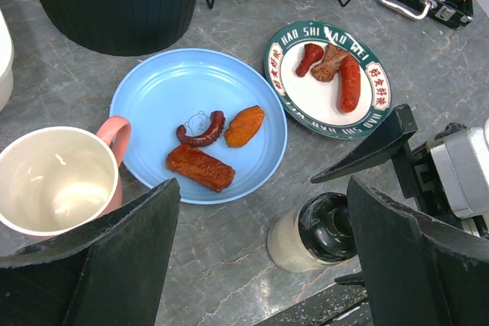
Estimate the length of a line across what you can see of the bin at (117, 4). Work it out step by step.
True span ≈ 16.5 cm
Edges: (44, 9), (193, 9)
Span in the image = 193 - 44 = 149 px
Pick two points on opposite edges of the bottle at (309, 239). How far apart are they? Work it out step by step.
True span ≈ 5.9 cm
Edges: (303, 204), (315, 268)
Span in the image = √((315 - 303)² + (268 - 204)²) = 65 px
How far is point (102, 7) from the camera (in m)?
0.33
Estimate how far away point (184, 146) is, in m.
0.36
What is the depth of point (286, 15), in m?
0.53
